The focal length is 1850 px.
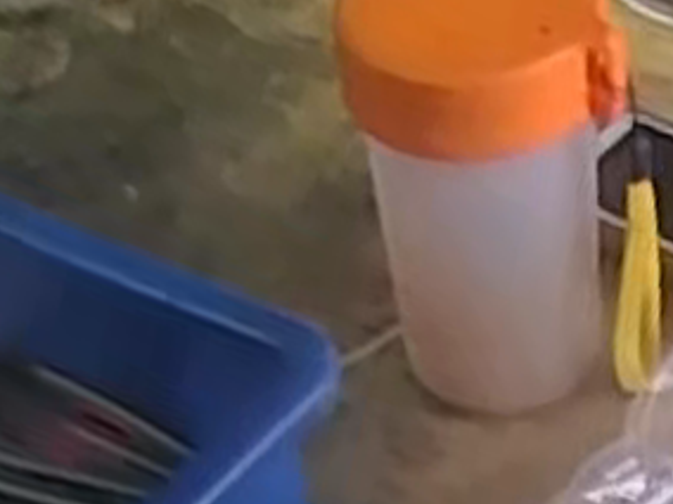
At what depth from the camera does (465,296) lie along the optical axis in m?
0.52

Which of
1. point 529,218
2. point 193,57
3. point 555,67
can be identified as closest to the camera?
point 555,67

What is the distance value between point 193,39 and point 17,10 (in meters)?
0.07

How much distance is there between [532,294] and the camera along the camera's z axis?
52.1 centimetres

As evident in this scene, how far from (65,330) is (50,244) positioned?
0.03 meters

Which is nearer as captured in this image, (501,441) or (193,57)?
(501,441)

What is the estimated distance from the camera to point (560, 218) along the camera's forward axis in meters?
0.50

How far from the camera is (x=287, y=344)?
0.48 meters

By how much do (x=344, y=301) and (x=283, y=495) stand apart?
0.433ft

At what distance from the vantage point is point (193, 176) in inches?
25.11

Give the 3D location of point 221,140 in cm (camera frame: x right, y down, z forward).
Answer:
(-3.9, -3.9, 65.7)

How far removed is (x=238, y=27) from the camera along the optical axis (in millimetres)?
705

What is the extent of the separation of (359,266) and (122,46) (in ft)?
0.52

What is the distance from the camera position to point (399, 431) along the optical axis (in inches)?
21.58

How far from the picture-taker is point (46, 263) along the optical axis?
1.701ft

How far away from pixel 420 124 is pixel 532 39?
3.5 centimetres

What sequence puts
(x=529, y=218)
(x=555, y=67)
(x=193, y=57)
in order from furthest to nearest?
(x=193, y=57) → (x=529, y=218) → (x=555, y=67)

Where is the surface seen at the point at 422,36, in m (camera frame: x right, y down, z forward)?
(0.022, -0.054, 0.466)

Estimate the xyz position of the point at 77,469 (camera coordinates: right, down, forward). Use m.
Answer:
(-0.069, 0.059, 0.507)

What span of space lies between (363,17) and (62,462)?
0.484 ft

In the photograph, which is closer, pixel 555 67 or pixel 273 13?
pixel 555 67

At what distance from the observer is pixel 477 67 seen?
17.95 inches
